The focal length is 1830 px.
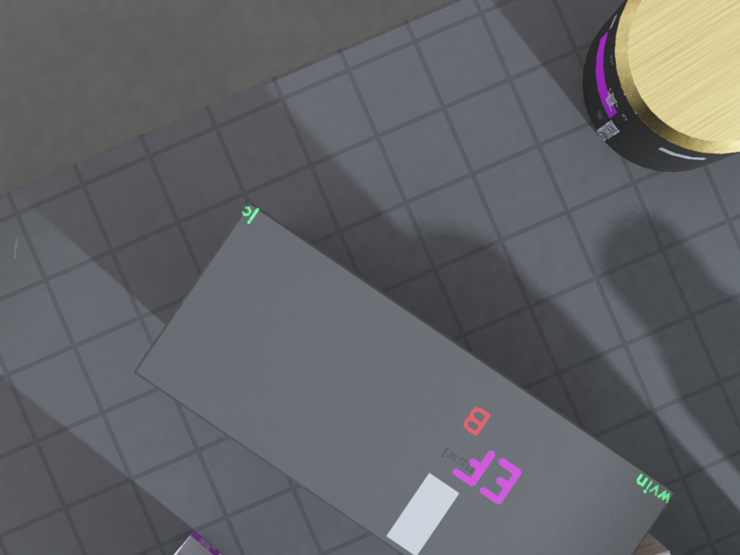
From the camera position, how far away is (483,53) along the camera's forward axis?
76.5 centimetres

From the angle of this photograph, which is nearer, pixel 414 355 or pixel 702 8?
pixel 414 355

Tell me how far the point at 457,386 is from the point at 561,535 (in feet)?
0.183

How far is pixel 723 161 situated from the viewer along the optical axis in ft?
2.509

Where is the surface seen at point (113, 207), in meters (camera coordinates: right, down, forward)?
(-0.107, -0.029, 0.764)

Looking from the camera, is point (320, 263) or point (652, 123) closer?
point (320, 263)

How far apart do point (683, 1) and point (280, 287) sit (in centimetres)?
19.5

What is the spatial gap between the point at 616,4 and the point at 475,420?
0.266m

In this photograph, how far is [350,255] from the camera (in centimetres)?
76.4

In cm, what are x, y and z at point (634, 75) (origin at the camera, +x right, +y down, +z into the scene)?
(9.5, -7.2, 65.5)

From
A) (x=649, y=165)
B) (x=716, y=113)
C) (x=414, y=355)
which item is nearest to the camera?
(x=414, y=355)

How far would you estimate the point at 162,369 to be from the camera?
56.3cm

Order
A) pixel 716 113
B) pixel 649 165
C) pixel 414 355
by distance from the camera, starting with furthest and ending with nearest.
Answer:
pixel 649 165, pixel 716 113, pixel 414 355

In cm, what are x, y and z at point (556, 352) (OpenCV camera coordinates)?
(7.8, 3.1, 76.4)

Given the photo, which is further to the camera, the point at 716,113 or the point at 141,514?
the point at 141,514

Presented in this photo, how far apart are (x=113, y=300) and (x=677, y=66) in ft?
0.844

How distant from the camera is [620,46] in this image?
2.156 feet

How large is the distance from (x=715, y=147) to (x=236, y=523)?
0.257m

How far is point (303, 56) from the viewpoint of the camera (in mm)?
1459

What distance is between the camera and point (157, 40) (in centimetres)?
145.9

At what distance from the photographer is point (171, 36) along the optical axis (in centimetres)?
145.9

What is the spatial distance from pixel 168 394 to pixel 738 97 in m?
0.236

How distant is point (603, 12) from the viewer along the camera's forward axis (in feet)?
2.510
